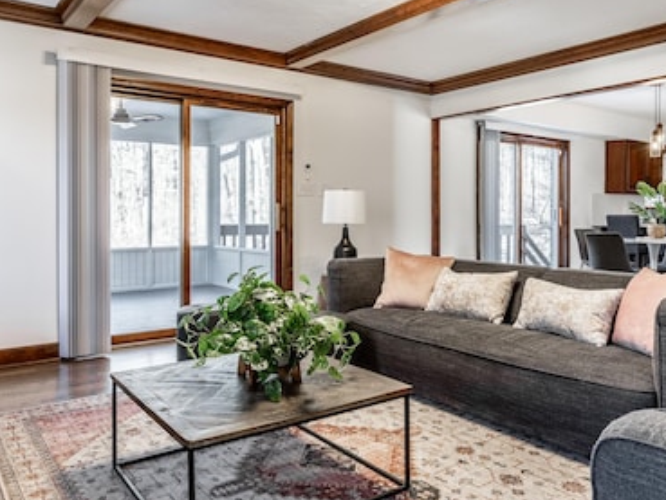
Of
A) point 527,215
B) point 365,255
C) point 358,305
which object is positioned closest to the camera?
point 358,305

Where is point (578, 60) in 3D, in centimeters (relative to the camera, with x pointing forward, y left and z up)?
(489, -206, 158)

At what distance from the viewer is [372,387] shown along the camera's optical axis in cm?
223

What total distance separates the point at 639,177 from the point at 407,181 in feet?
14.2

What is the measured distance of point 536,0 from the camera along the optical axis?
12.7 feet

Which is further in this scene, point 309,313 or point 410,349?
point 410,349

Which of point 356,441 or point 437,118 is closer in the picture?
point 356,441

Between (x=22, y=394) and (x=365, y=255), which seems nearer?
(x=22, y=394)

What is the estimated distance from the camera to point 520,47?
4.95 meters

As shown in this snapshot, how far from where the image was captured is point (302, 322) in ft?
7.26

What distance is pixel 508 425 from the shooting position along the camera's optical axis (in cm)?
272

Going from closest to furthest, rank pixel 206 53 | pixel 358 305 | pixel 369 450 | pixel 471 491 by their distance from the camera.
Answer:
pixel 471 491 → pixel 369 450 → pixel 358 305 → pixel 206 53

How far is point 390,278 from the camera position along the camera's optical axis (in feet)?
13.0

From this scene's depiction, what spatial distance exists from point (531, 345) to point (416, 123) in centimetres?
399

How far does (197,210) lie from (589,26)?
353cm

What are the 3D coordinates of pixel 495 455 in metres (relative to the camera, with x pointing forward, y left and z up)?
(2.52, -0.69, -0.87)

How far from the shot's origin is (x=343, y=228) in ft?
18.3

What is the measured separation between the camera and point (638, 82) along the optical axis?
455cm

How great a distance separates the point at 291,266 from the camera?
17.9 feet

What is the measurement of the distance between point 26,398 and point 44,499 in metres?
1.41

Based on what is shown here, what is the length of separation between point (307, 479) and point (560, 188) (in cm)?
691

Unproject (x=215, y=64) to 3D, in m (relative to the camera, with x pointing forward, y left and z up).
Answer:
(4.98, 0.95, 1.52)

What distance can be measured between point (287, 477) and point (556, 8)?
3448 millimetres
